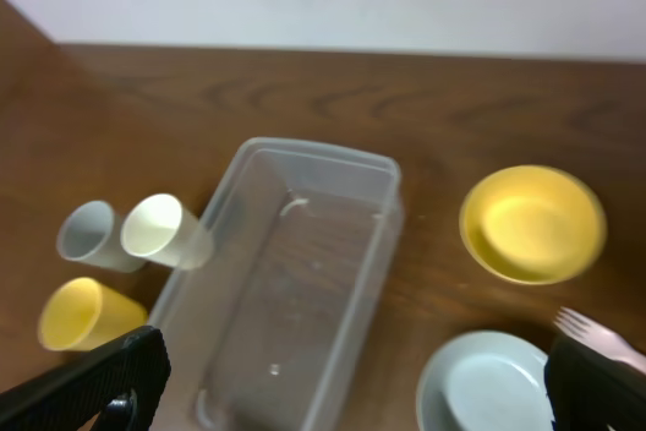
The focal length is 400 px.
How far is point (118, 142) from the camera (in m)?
0.65
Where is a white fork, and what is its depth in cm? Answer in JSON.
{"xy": [576, 325], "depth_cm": 35.4}
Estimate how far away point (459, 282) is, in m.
0.40
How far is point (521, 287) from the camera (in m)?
0.38
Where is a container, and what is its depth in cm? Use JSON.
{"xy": [261, 316], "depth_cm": 44.7}
